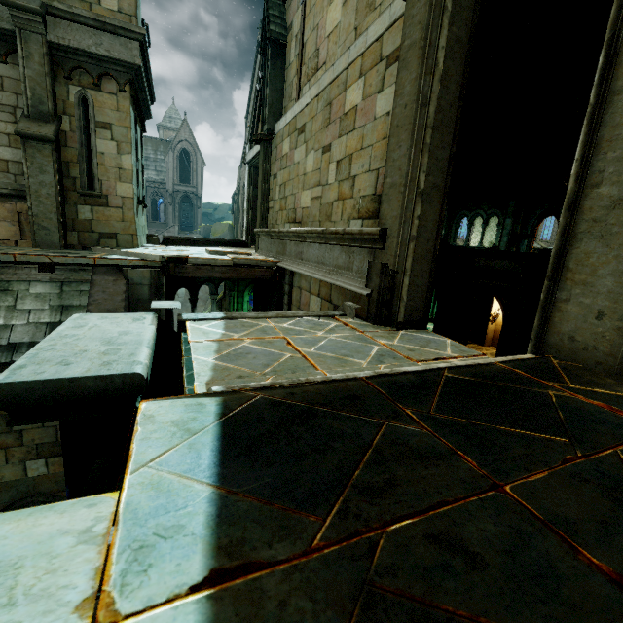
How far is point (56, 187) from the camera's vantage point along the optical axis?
7027 mm

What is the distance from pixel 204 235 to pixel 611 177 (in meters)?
44.8

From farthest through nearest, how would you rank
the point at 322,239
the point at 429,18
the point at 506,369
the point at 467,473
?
the point at 322,239
the point at 429,18
the point at 506,369
the point at 467,473

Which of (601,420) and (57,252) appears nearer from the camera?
(601,420)

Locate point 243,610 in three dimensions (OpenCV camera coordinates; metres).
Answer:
(-0.13, 0.60, 0.62)

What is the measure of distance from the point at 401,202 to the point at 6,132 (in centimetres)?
879

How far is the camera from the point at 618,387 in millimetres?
1939

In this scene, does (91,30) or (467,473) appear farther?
(91,30)

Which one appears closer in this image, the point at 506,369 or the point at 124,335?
the point at 506,369

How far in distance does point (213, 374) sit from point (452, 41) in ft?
14.8

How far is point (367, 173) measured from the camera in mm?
5293

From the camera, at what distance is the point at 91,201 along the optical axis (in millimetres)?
7777

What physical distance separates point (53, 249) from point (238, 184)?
38274 millimetres

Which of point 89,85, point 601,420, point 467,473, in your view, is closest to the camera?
point 467,473

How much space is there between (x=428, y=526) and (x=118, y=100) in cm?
1009

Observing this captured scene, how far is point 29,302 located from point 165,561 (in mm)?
7396

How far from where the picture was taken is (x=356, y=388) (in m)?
1.62

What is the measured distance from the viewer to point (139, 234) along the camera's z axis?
8.80 meters

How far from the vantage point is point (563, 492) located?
102 centimetres

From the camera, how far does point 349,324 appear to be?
4332mm

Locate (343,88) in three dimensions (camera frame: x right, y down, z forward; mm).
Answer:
(612, -4320, 6023)

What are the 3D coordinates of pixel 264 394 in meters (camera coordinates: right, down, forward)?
(-0.22, 0.40, 1.48)

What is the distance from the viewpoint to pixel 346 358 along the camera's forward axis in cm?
309
